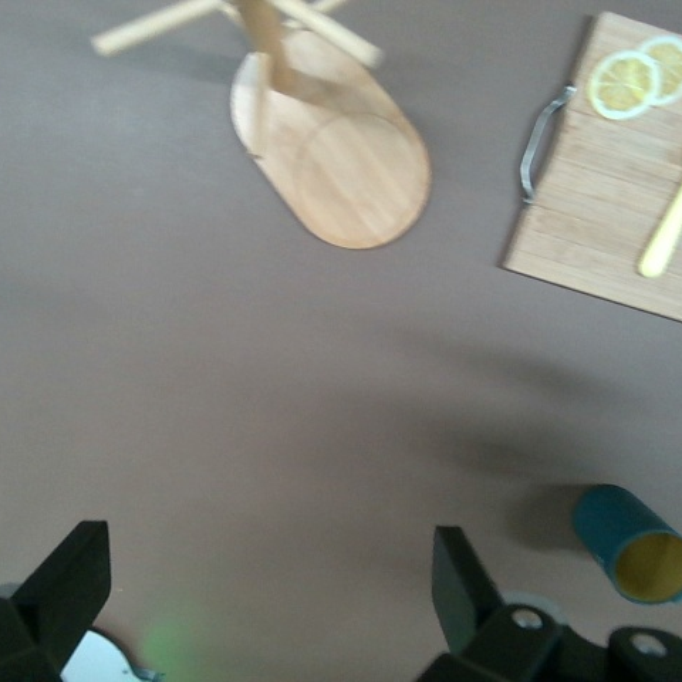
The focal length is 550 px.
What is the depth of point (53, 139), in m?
0.544
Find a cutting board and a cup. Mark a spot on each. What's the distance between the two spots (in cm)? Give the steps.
Cutting board: at (613, 174), depth ≈ 51.9 cm
Cup: at (645, 557), depth ≈ 57.1 cm
Offset in the image plane ≈ 39.0 cm
Depth offset = 57.1 - 51.9 = 5.2 cm
Distance = √(offset in the image plane² + depth offset²) = √(39.0² + 5.2²) = 39.3 cm
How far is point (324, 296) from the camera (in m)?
0.572
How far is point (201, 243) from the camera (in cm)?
56.3
